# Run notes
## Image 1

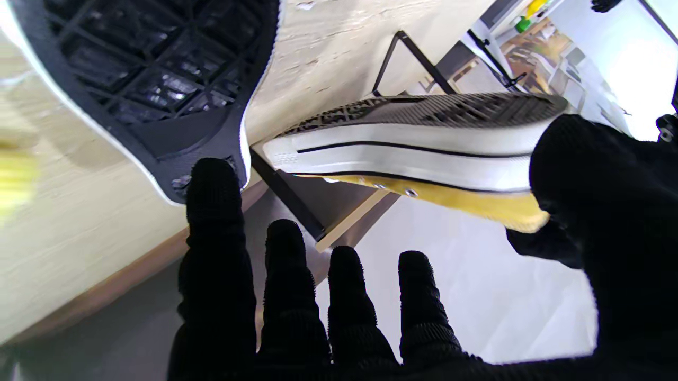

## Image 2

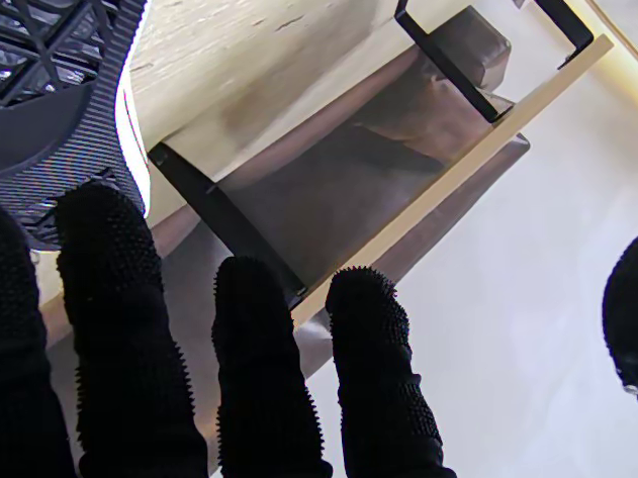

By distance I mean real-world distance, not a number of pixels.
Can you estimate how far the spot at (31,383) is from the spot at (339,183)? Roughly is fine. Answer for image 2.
577 millimeters

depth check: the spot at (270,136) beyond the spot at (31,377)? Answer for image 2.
yep

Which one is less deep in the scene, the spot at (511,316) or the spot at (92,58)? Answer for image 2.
the spot at (92,58)

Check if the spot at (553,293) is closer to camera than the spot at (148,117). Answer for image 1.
nope

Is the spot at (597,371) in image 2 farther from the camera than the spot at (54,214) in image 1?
yep

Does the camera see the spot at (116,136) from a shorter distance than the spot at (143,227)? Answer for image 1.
yep

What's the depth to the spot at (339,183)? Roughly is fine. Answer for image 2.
643 millimeters

